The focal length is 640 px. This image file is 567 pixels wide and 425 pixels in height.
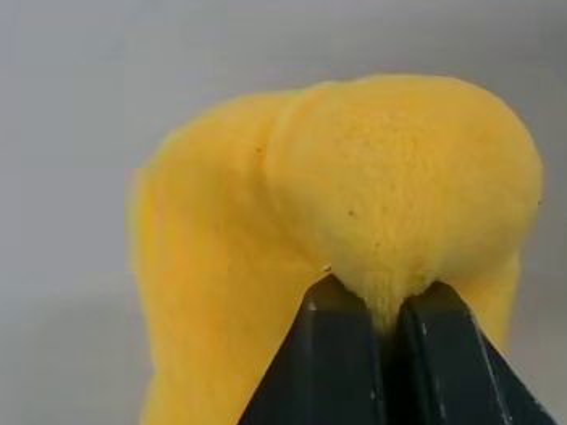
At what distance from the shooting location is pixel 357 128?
0.091m

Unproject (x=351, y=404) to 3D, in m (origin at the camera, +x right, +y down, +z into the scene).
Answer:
(0.007, 0.020, 0.063)

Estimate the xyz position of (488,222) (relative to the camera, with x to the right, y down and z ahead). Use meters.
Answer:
(0.030, 0.001, 0.091)

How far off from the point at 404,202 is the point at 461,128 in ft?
0.058

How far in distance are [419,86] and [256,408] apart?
0.185 feet

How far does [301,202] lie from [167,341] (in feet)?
0.167

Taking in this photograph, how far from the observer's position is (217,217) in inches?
4.51

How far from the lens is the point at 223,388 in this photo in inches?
4.63

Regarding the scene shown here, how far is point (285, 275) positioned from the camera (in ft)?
0.343

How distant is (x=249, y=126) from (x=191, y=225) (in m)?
0.022

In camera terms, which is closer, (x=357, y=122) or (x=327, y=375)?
(x=327, y=375)

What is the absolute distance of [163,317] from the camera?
0.127 m

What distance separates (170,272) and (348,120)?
0.165 ft

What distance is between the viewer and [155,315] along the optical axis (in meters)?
0.128

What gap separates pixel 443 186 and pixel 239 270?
0.136 feet

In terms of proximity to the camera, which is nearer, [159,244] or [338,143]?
[338,143]

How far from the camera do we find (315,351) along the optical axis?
6.9 centimetres

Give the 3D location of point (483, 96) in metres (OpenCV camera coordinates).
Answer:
(0.032, -0.018, 0.100)

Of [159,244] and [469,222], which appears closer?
[469,222]

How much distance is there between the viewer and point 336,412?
0.205 ft

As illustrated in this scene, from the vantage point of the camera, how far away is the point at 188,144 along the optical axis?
0.120 metres
